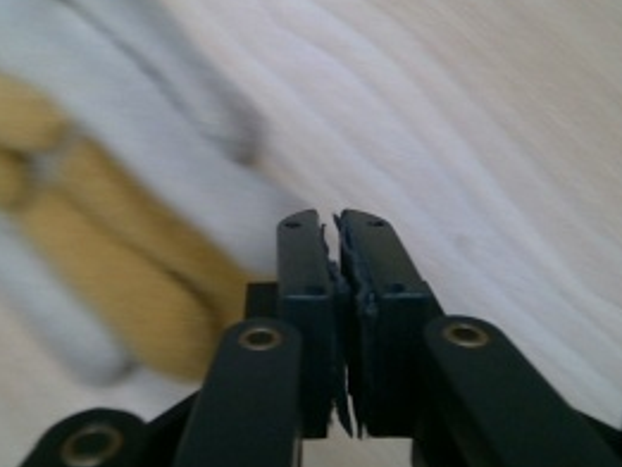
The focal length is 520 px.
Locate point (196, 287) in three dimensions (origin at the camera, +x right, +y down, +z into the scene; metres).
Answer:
(-0.030, 0.014, 0.134)

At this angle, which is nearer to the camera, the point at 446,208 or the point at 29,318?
the point at 29,318

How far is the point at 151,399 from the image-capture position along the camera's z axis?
0.143 metres

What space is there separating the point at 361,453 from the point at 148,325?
0.072 m

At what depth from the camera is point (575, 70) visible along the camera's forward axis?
0.185m

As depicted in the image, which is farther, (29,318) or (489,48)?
(489,48)

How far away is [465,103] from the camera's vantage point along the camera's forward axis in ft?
0.585

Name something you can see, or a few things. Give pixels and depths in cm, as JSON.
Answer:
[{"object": "blurred glove", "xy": [77, 203], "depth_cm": 14.0}]

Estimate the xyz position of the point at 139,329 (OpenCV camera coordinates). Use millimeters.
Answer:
(-43, 24, 128)

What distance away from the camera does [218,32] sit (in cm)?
17.5

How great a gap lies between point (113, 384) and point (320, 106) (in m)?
0.108

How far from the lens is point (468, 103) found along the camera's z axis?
17.8cm

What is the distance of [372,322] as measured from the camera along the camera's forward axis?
76 mm

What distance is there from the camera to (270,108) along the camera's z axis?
171 mm

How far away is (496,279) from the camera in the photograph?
16.7 centimetres

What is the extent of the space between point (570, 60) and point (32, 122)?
180mm

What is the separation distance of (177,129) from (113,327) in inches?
2.43

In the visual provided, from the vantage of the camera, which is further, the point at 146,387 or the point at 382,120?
the point at 382,120
